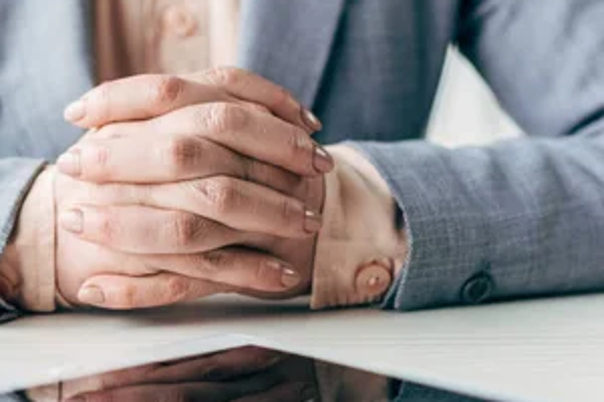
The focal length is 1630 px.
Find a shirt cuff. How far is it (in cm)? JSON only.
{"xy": [357, 236], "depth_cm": 70.1}
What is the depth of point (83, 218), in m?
0.667
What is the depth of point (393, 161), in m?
0.714
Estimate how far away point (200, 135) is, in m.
0.666
